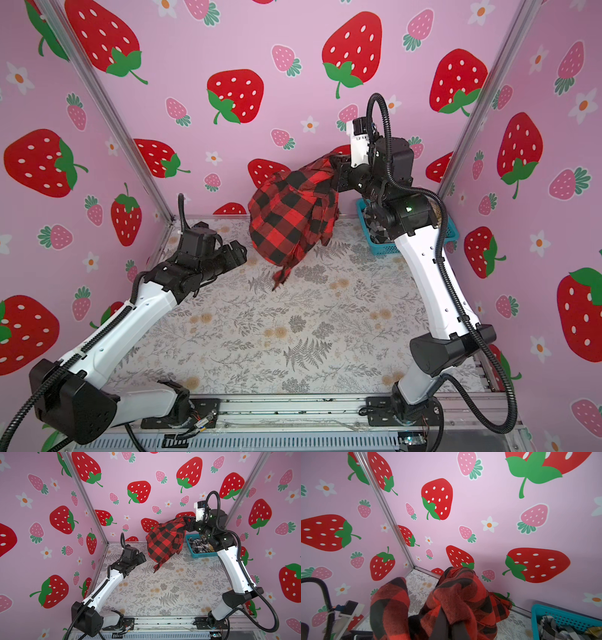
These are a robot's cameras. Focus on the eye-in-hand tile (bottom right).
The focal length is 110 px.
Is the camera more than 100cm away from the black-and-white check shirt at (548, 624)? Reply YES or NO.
NO
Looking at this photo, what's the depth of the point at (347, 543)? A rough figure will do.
57cm
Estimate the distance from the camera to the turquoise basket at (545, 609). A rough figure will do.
42cm
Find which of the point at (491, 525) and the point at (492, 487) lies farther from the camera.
the point at (491, 525)
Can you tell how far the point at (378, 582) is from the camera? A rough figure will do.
73cm
